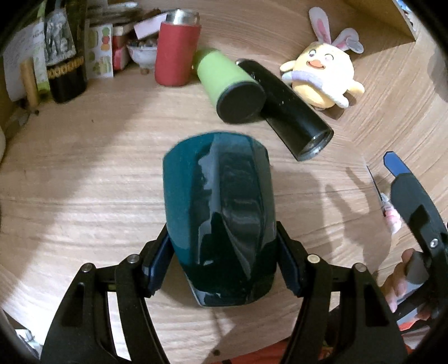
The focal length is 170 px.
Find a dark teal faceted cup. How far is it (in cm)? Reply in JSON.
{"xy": [220, 210], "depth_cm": 7.6}
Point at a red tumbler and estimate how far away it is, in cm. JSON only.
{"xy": [178, 55], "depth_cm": 19.1}
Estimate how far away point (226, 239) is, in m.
0.075
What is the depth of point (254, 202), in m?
0.082
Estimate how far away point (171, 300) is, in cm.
9.5
